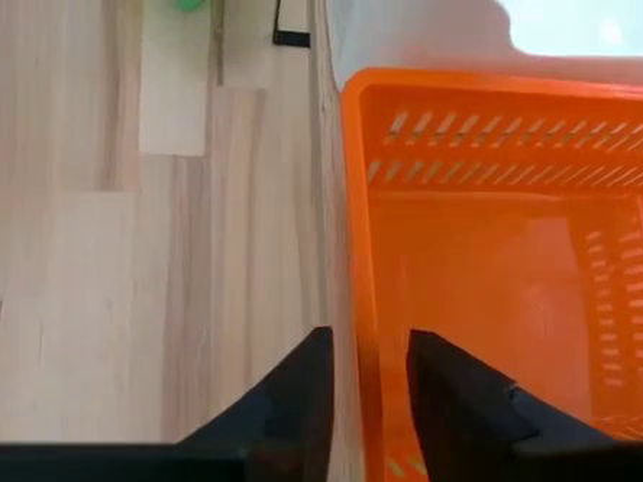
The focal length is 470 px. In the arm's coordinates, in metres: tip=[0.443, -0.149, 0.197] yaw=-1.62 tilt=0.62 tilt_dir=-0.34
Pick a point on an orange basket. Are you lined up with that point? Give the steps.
Orange basket: at (536, 259)
Where the gripper would land if it went straight down: (287, 362)
Offset right in the image ≈ 0.088 m
Offset up in the image ≈ 0.039 m
Image right, in the arm's axes = (cos(yaw), sin(yaw)) = (cos(-1.62), sin(-1.62)) = (-0.049, -0.999)
Image up, in the arm's axes = (-sin(yaw), cos(yaw)) = (0.999, -0.049)
Move = offset right * image right + offset up * image up = 0.088 * (-0.049, -0.999) + 0.039 * (0.999, -0.049) = (0.035, -0.090) m
New position = tip + move = (0.443, -0.149) + (0.035, -0.090) = (0.478, -0.239) m
Distance to move = sqrt(0.035^2 + (-0.090)^2) = 0.097 m
Lined up (within 0.02 m)? 0.097 >= 0.02, so no
